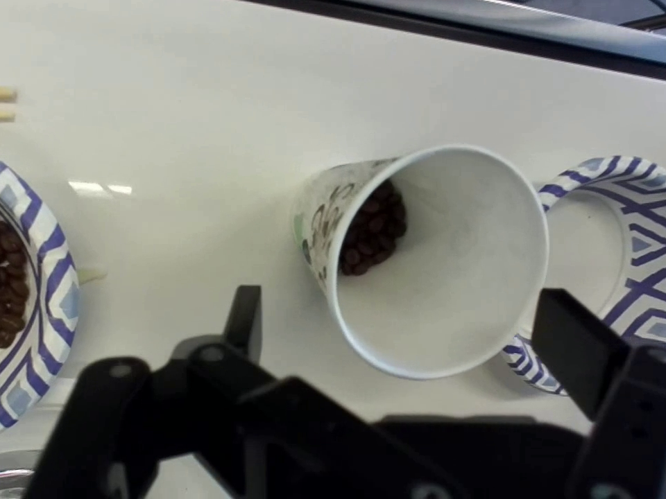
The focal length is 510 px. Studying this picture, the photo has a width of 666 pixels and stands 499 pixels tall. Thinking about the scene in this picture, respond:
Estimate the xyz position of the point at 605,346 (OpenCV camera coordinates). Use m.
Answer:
(0.067, 0.024, 0.129)

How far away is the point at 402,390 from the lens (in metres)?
0.332

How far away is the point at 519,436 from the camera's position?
0.093 m

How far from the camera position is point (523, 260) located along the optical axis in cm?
20.6

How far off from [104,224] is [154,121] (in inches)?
2.30

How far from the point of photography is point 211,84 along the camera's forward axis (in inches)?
10.02

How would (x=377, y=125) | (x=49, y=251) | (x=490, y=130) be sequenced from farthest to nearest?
(x=490, y=130), (x=377, y=125), (x=49, y=251)

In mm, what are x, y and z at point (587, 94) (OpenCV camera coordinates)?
(157, -96, 326)

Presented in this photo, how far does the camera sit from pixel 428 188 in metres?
0.249

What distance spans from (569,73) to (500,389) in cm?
20.8

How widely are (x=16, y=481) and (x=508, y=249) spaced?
27.1 centimetres

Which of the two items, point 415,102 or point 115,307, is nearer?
point 115,307

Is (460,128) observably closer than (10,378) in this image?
No

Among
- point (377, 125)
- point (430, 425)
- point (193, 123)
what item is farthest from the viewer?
point (377, 125)

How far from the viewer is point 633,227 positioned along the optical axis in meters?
0.350

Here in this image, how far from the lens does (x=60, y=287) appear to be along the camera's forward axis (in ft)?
0.709

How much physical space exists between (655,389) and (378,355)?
0.104 m

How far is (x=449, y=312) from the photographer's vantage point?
0.226 m

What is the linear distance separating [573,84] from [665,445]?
0.941 ft

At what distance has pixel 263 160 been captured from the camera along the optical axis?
271 millimetres

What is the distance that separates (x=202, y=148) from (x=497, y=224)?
0.488ft

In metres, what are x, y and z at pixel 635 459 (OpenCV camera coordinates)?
(0.044, 0.031, 0.078)

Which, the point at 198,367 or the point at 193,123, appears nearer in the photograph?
the point at 198,367
